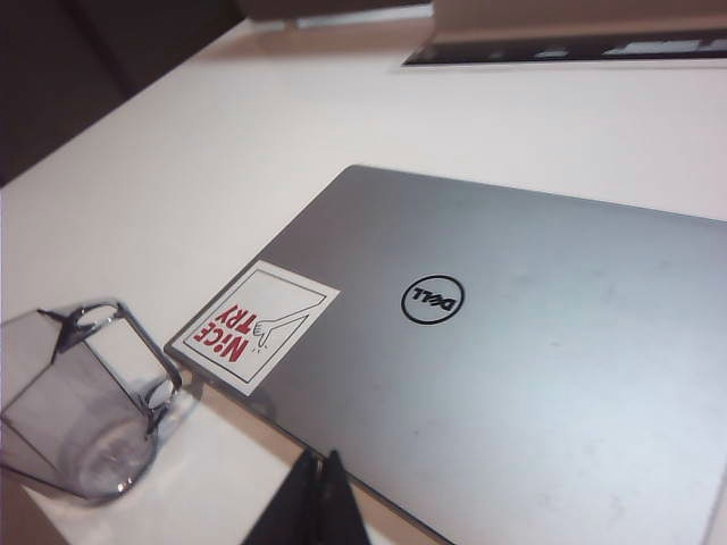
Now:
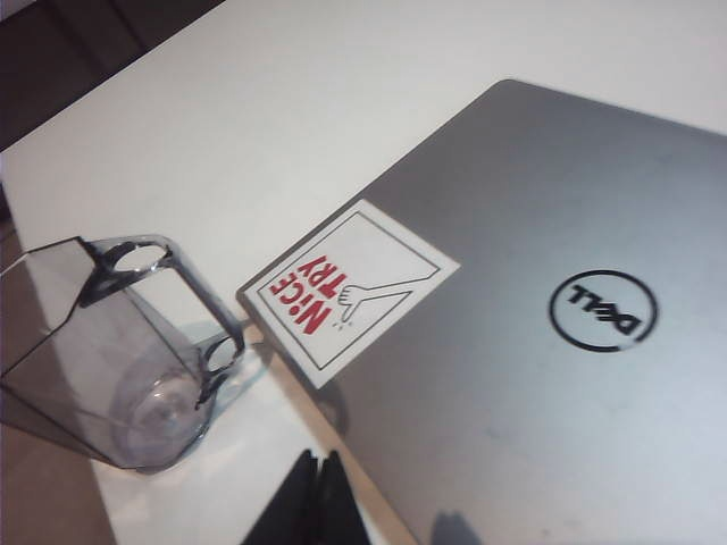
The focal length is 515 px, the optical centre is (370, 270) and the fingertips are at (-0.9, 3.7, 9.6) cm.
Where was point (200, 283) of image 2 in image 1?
[145, 331]
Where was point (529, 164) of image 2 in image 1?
[376, 218]
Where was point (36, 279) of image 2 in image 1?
[12, 345]
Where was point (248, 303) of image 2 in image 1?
[176, 352]
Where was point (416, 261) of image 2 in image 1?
[307, 294]
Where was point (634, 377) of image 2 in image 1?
[455, 334]
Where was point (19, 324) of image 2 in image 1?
out of view
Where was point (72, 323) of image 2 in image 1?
[54, 365]
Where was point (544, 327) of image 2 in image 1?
[400, 317]
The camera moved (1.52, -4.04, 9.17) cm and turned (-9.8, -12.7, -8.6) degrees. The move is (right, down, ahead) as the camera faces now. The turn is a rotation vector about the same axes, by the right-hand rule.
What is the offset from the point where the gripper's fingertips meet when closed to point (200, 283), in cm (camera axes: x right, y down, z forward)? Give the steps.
Same point in image 1: (145, 331)
Lens distortion: small
Without the rotation = (145, 331) rotated by (9.8, 12.7, 8.6) degrees = (271, 218)
Parallax in x = 271 - 200 = 71 px
Pixels from centre = 271 - 370 = -99 px
Depth = (focal length × move right - pixels from centre × move ahead) / parallax = (515 × 1.52 - (-99) × 9.17) / 71 = (782.8 - (-907.83)) / 71 = 1690.63 / 71 = 23.8 cm
Right of the camera = (x - centre x) × depth / focal length = (200 - 370) × 23.8 / 515 = -7.9 cm
Down from the camera = (y - centre y) × depth / focal length = (283 - 270) × 23.8 / 515 = 0.6 cm
From the fingertips = (right, down, depth) - fingertips = (-7.9, 0.6, 23.8) - (-0.9, 3.7, 9.6) = (-7.0, -3.1, 14.2) cm
Between the fingers? no
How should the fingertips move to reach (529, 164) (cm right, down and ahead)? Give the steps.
Same point in image 1: (376, 218)
Lens distortion: small
Without the rotation = (376, 218) rotated by (9.8, 12.7, 8.6) degrees = (510, 134)
Parallax in y = 134 - 164 = -30 px
Pixels from centre = 134 - 270 = -136 px
Depth = (focal length × move down - pixels from centre × move ahead) / parallax = (515 × (-4.04) - (-136) × 9.17) / (-30) = (-2080.6 - (-1247.12)) / (-30) = -833.48 / (-30) = 27.8 cm
Right of the camera = (x - centre x) × depth / focal length = (529 - 370) × 27.8 / 515 = 8.6 cm
Down from the camera = (y - centre y) × depth / focal length = (164 - 270) × 27.8 / 515 = -5.7 cm
From the fingertips = (right, down, depth) - fingertips = (8.6, -5.7, 27.8) - (-0.9, 3.7, 9.6) = (9.5, -9.4, 18.2) cm
Between the fingers? no
